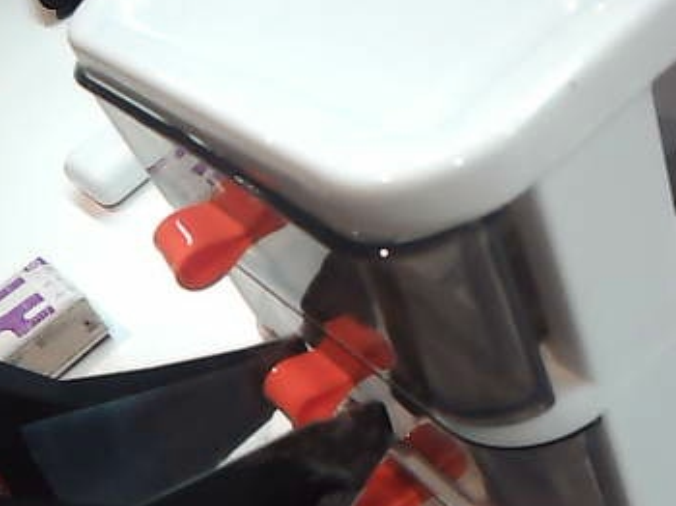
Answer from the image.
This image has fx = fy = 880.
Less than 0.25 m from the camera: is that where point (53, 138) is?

no

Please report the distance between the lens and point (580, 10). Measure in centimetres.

The camera is 12.6 cm from point (580, 10).

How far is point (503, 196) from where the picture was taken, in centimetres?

That's 11.6 cm.

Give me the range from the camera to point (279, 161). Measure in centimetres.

It's about 13.2 cm away.

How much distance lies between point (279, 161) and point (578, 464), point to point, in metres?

Straight line: 0.074 m.

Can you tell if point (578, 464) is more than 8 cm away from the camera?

yes

